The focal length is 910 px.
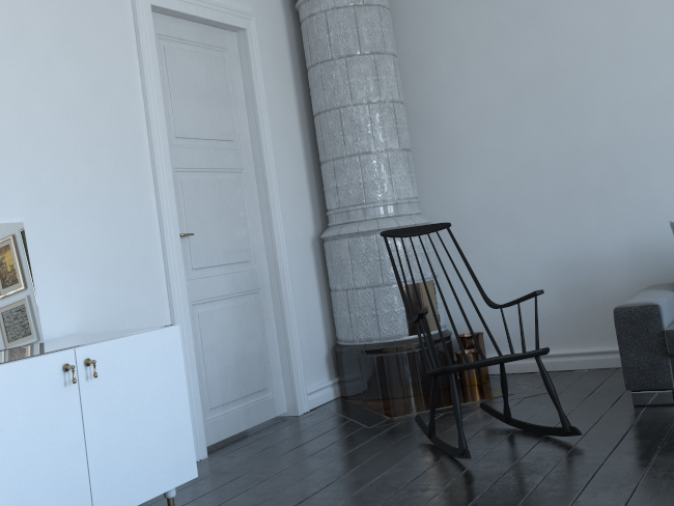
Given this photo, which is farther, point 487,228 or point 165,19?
point 487,228

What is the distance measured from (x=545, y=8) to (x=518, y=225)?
1384mm

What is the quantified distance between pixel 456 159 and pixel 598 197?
0.95 meters

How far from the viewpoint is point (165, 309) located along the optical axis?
4560mm

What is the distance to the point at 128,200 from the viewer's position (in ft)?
14.4

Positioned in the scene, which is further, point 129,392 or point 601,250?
point 601,250

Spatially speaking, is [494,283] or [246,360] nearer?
[246,360]

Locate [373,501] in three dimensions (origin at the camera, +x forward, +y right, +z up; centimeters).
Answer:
(353, 13, -92)

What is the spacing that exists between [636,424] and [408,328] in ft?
5.77

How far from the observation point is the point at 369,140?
571 centimetres

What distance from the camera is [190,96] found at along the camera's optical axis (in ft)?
16.5

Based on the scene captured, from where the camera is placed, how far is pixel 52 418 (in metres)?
3.10

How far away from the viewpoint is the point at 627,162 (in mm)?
5563

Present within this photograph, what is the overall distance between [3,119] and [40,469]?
1513 mm

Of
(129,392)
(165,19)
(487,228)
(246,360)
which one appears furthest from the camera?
(487,228)

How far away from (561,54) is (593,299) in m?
1.53

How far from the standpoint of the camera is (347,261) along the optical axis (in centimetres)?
573

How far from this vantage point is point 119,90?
4.43 metres

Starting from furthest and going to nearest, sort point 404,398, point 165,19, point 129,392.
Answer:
point 404,398
point 165,19
point 129,392

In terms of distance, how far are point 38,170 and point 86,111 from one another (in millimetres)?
446

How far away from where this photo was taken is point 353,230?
5677 millimetres

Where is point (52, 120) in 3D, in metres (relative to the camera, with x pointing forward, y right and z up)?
(4.00, -1.27, 0.59)

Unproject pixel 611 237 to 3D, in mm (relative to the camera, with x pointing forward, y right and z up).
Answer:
(5646, 1666, 97)
